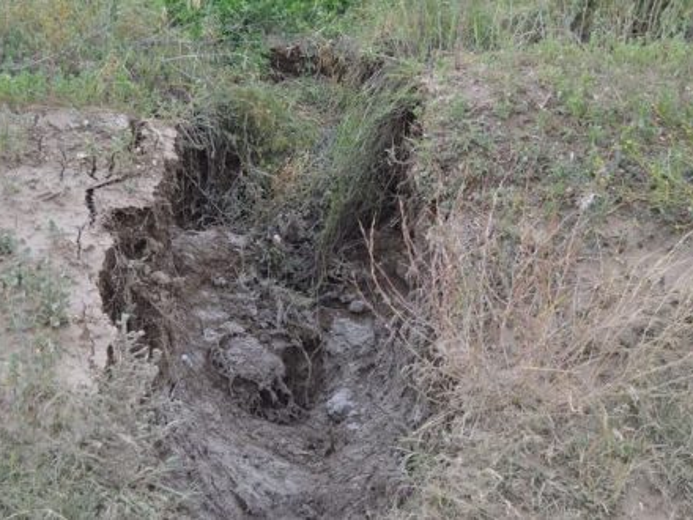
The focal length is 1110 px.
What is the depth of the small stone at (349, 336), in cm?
595.7
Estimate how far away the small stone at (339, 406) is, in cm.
543.4
